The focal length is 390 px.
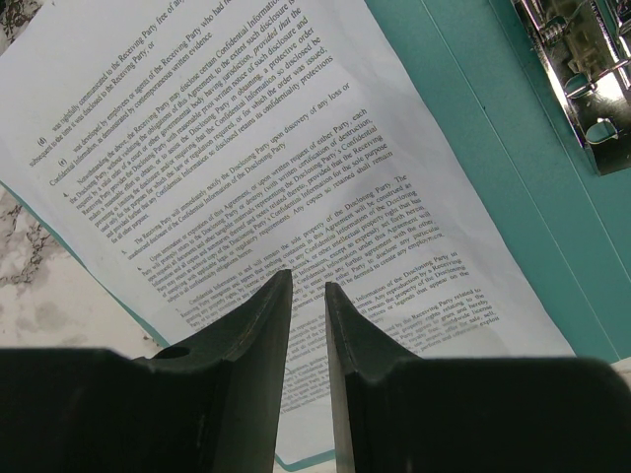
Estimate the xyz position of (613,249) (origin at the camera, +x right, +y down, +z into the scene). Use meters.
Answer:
(0.140, 0.004, 0.181)

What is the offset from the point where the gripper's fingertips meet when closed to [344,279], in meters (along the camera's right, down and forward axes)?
(0.021, 0.002, 0.061)

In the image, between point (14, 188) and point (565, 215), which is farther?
point (14, 188)

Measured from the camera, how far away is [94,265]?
0.234 m

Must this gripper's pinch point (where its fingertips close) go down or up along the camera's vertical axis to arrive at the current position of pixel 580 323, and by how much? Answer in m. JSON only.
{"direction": "down", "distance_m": 0.024}

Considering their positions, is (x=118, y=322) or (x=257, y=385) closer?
(x=257, y=385)

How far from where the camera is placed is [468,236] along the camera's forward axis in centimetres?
18.6

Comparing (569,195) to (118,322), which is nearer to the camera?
(569,195)

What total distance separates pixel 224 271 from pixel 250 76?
106 millimetres

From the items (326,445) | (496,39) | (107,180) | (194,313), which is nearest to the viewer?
(496,39)

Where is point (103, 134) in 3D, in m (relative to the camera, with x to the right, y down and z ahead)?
(-0.111, -0.055, 0.197)

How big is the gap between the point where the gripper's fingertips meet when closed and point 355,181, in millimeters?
65

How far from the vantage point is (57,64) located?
0.606ft

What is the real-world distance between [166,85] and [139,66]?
0.015m

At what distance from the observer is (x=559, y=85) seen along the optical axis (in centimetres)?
15.2

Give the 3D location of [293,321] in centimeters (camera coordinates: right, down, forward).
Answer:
(-1.5, 4.8, 22.9)

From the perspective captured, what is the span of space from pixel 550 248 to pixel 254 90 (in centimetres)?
15.9

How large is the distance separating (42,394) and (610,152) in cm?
20.1

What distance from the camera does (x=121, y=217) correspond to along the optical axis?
8.52 inches

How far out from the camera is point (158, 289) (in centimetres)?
23.4

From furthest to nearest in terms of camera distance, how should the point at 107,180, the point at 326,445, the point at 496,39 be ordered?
the point at 326,445 > the point at 107,180 > the point at 496,39

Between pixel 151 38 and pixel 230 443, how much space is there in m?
0.176

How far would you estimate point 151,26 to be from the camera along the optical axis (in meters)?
0.170

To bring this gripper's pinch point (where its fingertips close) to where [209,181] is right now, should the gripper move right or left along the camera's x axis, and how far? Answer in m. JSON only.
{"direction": "left", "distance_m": 0.050}

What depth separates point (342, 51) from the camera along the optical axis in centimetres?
16.2

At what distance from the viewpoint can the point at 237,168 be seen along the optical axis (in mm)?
193

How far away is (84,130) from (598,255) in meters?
0.264
